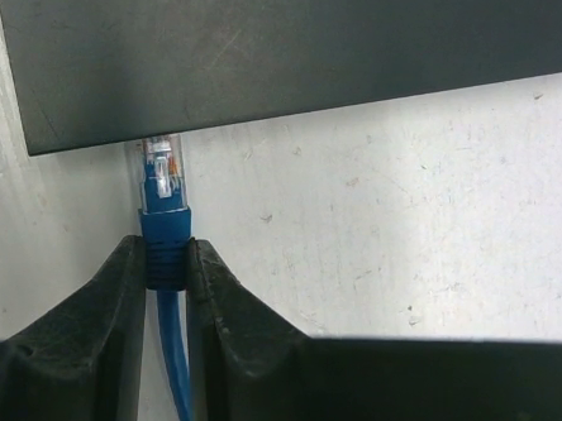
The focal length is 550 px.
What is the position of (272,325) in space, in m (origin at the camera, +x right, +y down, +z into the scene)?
(-0.002, 0.018, 0.089)

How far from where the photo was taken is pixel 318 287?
0.567ft

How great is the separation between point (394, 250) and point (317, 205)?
0.029 m

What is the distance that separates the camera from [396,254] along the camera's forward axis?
178 mm

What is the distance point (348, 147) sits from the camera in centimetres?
16.5

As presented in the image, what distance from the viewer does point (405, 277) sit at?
181 mm

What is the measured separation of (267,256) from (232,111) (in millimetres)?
53

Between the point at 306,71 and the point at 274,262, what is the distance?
0.200ft

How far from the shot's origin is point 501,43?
0.467 feet

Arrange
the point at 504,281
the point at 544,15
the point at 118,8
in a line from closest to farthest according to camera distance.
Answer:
the point at 118,8 → the point at 544,15 → the point at 504,281

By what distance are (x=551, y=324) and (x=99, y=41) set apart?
170 millimetres

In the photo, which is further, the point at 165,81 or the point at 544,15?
the point at 544,15

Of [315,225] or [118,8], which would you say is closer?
[118,8]

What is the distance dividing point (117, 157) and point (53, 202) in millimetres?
22

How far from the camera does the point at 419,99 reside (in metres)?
0.168

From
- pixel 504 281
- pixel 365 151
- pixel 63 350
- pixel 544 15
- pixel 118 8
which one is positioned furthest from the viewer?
pixel 504 281

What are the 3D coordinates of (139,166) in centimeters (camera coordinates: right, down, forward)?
(-3.9, -1.2, 14.7)

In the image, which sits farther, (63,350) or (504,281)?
(504,281)

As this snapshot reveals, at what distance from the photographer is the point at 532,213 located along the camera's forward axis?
0.619 feet

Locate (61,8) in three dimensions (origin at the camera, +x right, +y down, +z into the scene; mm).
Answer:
(-47, -44, 111)

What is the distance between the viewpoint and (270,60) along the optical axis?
0.126 meters

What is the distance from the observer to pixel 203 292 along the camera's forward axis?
0.338 ft
